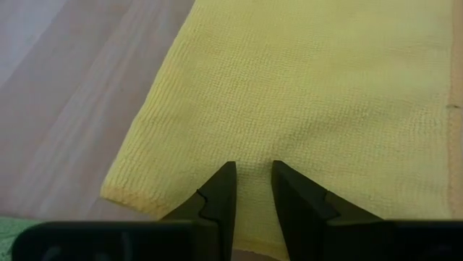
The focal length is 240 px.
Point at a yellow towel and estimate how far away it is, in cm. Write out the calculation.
Position in the image: (304, 83)
Edge pixels: (130, 129), (449, 129)
Size in the image = 449 - 130 = 319 px
True size ~ 14.3 cm
Distance from the camera = focal length * true size / size in the image = 240 * 14.3 / 319 = 10.8 cm
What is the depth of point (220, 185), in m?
0.08
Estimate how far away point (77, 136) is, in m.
0.12
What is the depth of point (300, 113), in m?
0.11
